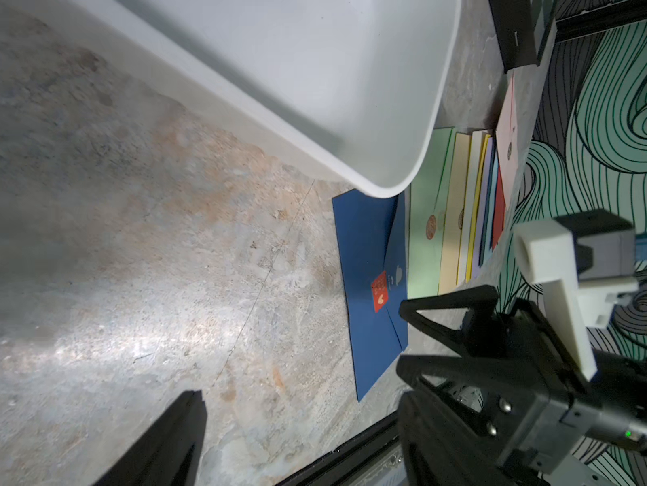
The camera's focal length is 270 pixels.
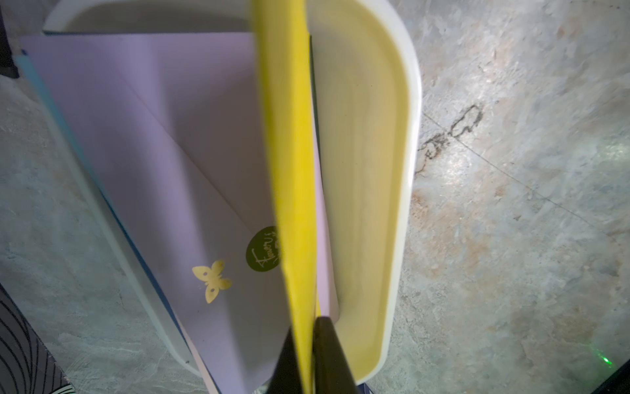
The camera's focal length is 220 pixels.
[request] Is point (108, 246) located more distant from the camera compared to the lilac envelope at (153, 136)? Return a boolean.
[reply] true
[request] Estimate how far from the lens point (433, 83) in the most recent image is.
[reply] about 5.7 in
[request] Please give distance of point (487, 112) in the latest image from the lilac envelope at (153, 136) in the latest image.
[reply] about 7.8 in
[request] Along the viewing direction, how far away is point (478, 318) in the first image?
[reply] about 10.2 in
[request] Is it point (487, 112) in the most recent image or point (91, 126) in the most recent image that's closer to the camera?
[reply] point (91, 126) in the most recent image
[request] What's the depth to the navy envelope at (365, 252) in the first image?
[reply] about 10.6 in
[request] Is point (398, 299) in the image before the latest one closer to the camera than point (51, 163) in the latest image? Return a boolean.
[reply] false
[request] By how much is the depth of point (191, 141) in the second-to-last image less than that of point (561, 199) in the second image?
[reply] 1.4 in
